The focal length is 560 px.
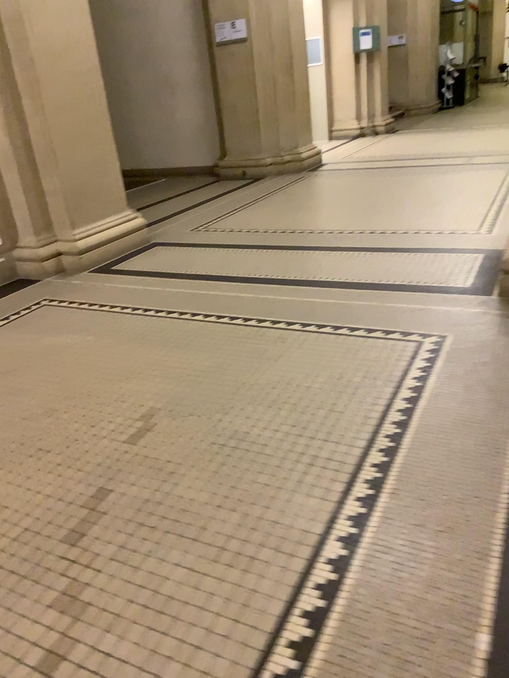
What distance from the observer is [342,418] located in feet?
6.36

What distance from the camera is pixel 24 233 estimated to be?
12.9ft

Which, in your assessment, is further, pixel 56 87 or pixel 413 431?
pixel 56 87

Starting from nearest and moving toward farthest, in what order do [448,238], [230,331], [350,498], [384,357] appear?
[350,498]
[384,357]
[230,331]
[448,238]

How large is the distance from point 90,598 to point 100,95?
3.53m

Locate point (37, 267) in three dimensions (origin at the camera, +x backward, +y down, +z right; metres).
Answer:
(-3.99, -0.45, -1.53)

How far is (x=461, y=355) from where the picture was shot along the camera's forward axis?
2270 mm

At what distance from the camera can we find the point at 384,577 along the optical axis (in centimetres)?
131

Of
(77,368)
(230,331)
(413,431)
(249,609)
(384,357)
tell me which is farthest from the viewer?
(230,331)

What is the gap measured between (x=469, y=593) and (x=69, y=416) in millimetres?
1515

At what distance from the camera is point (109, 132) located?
4.25 meters

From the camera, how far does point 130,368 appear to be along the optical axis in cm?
249

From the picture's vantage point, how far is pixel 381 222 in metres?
4.32

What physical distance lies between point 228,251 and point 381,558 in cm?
302

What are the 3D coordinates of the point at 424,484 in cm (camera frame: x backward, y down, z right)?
(-158, 43, 48)

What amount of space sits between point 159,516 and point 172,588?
26 cm

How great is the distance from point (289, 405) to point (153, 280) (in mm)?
1861

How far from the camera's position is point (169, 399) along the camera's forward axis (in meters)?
2.19

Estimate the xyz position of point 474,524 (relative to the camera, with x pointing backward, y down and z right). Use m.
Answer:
(-1.43, 0.49, 0.56)

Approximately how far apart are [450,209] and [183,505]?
371cm

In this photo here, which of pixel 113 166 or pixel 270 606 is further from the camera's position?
pixel 113 166

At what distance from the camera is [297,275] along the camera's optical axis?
11.3 feet

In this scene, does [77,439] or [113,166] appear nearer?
[77,439]
